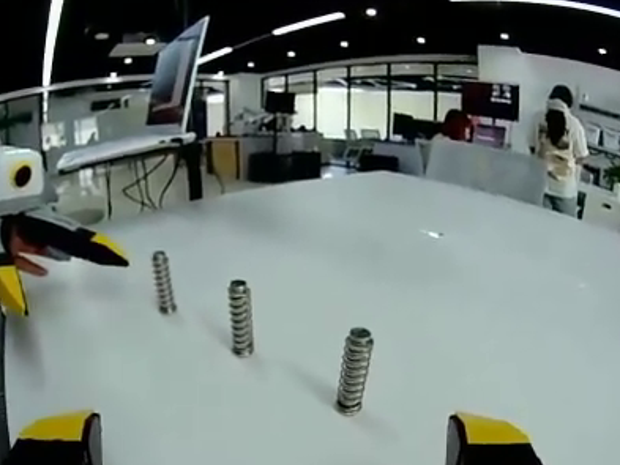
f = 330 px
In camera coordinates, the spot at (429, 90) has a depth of 4.91 m.
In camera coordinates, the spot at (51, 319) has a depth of 0.26 m.
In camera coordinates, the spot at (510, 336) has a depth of 0.27 m.
